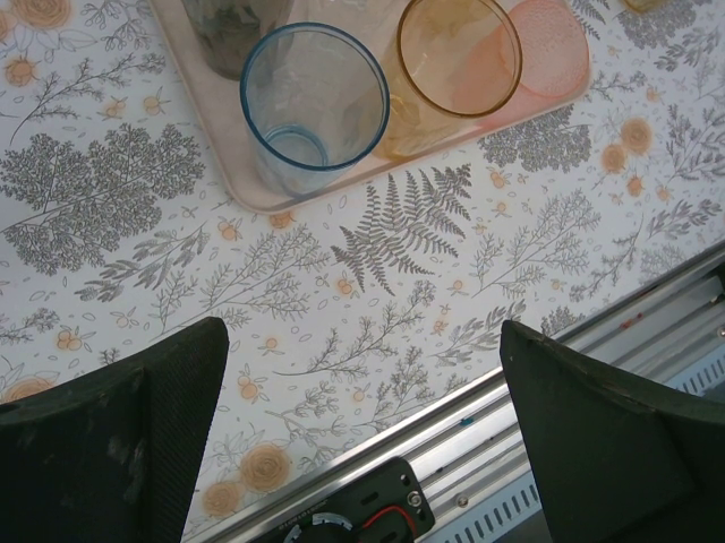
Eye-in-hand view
**Which one is farther, camera-wise: pixel <308, 396> or pixel <112, 376>?
(A) pixel <112, 376> (B) pixel <308, 396>**
(B)

**Which one is farther, camera-wise: pixel <341, 40> or pixel <620, 385>?
(A) pixel <620, 385> (B) pixel <341, 40>**
(B)

**Which one is farther, camera-wise: pixel <441, 127> or pixel <663, 209>?
(A) pixel <441, 127> (B) pixel <663, 209>**
(B)

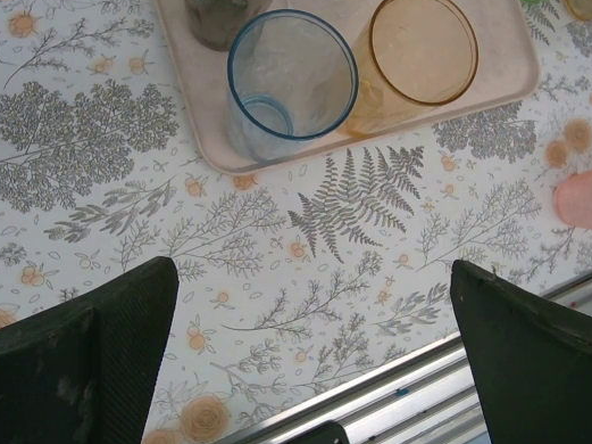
**Which one is farther, camera-wise: the tray at <494, 80> or pixel <97, 107>?
(A) pixel <97, 107> (B) the tray at <494, 80>**
(B)

**Which one is farther, camera-wise: pixel <317, 366> or pixel <272, 60>?
(A) pixel <317, 366> (B) pixel <272, 60>**
(A)

**Which one is farther, camera-wise: pixel <502, 18> or pixel <18, 236>?
(A) pixel <502, 18> (B) pixel <18, 236>**
(A)

